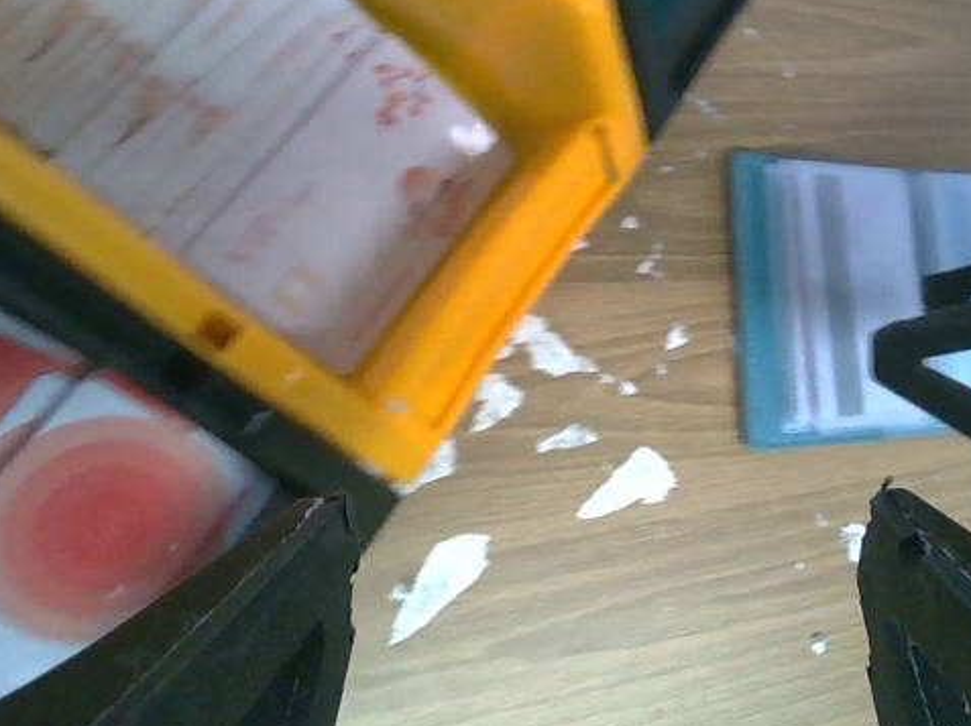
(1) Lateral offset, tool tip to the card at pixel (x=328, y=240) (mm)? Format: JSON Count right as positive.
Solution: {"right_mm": -77}
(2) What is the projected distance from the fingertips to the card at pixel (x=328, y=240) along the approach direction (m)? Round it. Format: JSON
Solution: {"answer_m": 0.13}
